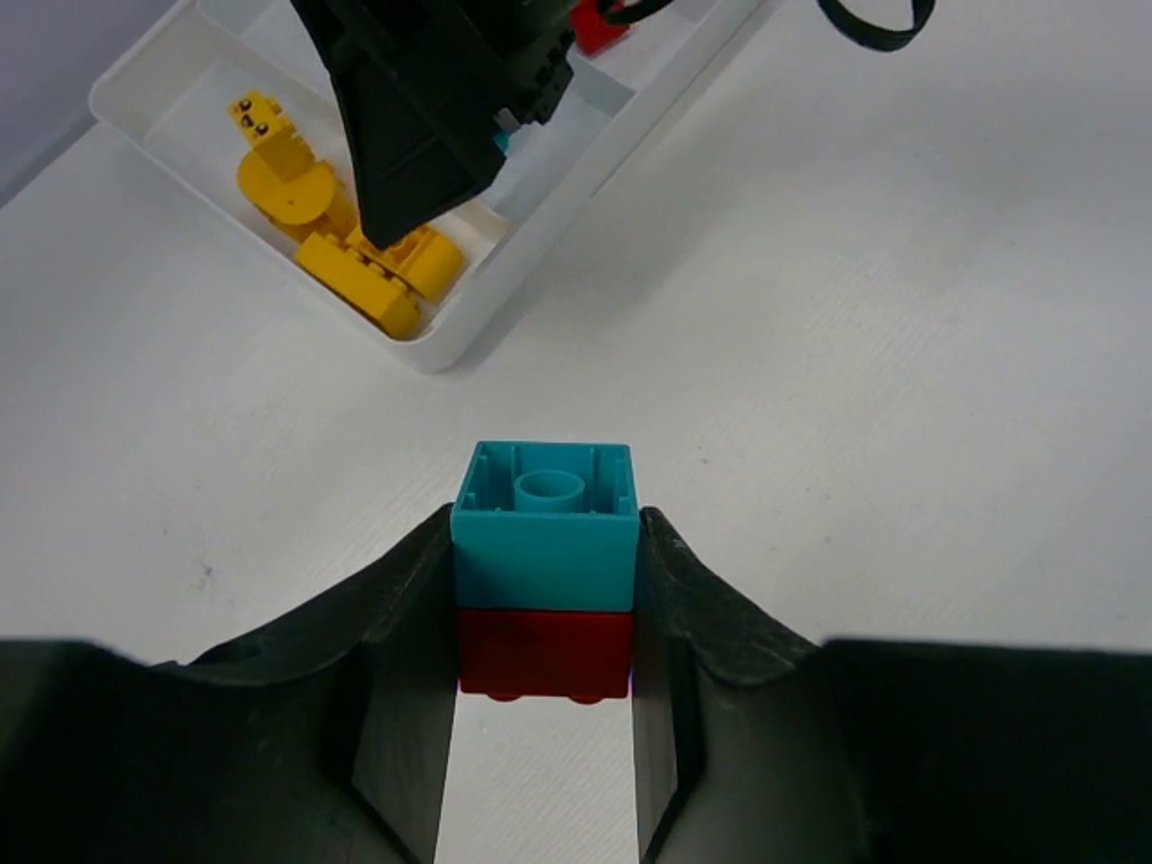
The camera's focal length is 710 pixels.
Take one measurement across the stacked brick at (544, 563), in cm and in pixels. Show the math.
Actual size ~ 4.8 cm
Opposite edges: (541, 696), (547, 442)
Size in the image = sqrt((547 - 541)**2 + (696 - 442)**2) = 254 px
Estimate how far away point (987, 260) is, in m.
0.355
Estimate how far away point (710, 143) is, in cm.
39.0
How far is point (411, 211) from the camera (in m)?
0.277
